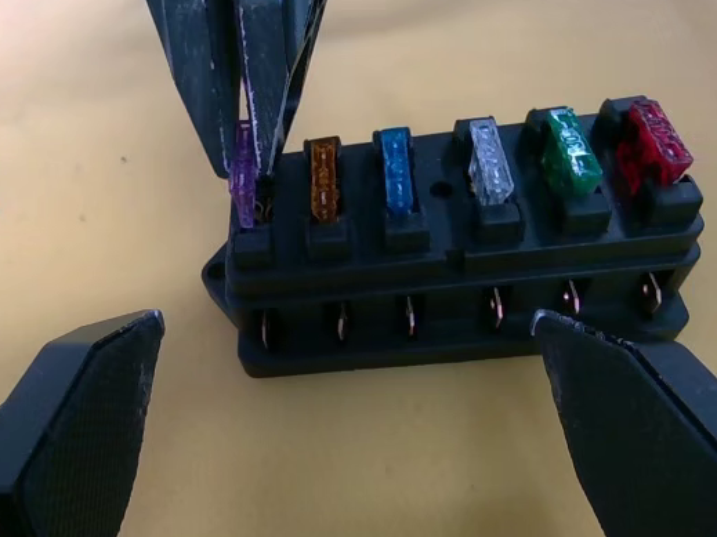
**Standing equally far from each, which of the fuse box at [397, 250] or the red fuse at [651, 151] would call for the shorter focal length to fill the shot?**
the fuse box

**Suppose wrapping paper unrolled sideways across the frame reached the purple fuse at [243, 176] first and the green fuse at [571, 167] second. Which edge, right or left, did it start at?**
left

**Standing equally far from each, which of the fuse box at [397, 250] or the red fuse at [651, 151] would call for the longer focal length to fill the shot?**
the red fuse

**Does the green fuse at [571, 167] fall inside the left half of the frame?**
no

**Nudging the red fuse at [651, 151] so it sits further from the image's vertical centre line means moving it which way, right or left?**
right

